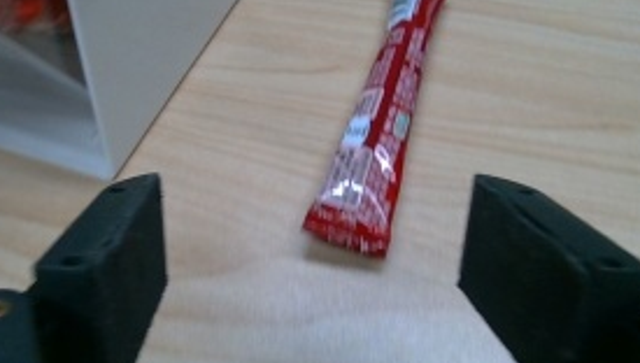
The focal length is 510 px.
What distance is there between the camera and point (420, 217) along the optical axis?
175 millimetres

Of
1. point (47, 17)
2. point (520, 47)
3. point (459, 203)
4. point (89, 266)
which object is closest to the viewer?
point (89, 266)

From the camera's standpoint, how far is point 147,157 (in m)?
0.190

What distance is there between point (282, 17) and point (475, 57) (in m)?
0.091

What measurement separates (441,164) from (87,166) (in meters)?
0.132

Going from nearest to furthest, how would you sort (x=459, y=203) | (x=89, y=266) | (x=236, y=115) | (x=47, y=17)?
(x=89, y=266), (x=47, y=17), (x=459, y=203), (x=236, y=115)

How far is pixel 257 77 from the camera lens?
8.56 inches

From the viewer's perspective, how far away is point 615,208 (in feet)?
0.587

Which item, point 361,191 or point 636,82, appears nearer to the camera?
point 361,191

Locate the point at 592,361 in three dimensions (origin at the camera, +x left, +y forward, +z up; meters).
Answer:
(-0.038, 0.074, -0.026)

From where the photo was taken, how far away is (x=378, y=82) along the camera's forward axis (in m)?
0.203

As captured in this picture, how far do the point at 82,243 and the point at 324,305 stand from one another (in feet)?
0.312

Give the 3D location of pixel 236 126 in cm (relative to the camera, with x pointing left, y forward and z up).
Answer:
(3.4, 20.0, 2.2)

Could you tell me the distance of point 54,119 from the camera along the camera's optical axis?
0.654 ft

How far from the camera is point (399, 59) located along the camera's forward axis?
0.211 m

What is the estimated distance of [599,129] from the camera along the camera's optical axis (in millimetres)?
201

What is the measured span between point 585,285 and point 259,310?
10.1cm

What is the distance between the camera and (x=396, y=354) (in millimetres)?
146

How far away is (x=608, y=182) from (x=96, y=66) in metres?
0.178

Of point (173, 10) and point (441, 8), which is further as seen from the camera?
point (441, 8)

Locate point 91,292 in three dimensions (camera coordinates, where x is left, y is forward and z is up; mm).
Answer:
(31, 65, -15)

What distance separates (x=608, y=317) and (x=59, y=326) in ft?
0.248

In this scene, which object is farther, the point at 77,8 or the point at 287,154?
the point at 287,154
